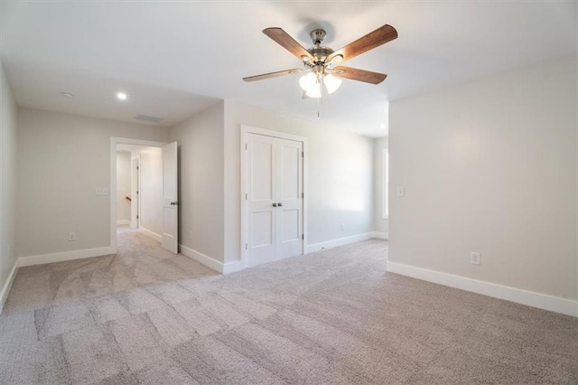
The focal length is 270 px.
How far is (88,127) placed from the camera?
455 cm

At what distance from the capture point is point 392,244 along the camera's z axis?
374 centimetres

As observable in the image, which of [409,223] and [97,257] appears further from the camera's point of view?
[97,257]

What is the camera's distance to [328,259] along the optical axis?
14.3ft

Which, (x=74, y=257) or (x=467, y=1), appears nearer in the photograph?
(x=467, y=1)

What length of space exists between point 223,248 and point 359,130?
358 cm

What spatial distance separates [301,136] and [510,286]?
3.39m

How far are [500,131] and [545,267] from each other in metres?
1.40

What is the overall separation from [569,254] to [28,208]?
6661 mm

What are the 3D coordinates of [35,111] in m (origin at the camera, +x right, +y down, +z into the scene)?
(-3.84, -1.22, 4.11)

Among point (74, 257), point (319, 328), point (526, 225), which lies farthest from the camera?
point (74, 257)

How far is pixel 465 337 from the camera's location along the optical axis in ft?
6.90

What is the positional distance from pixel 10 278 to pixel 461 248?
5309 millimetres

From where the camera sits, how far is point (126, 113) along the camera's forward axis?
4.32 m

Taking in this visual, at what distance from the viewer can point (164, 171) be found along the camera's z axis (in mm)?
5168

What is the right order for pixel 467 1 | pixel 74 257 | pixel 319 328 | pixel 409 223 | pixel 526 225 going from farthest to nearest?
pixel 74 257
pixel 409 223
pixel 526 225
pixel 319 328
pixel 467 1

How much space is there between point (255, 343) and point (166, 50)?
2529 millimetres

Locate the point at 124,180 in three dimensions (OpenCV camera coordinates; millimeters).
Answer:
(-5156, -381, 8492)

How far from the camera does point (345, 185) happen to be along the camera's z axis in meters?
5.55

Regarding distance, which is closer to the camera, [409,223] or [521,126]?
[521,126]

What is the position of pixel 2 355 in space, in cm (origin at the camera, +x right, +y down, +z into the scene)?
(-199, 113, 189)

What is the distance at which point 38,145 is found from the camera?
13.6ft

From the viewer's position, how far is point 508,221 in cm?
280
